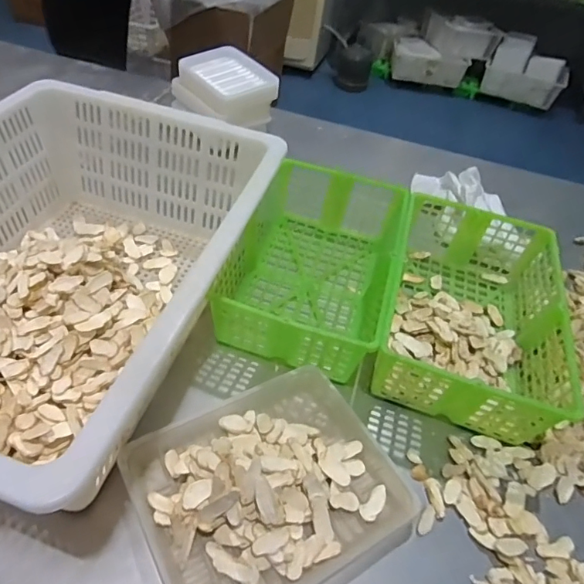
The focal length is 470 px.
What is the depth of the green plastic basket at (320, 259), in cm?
67.8
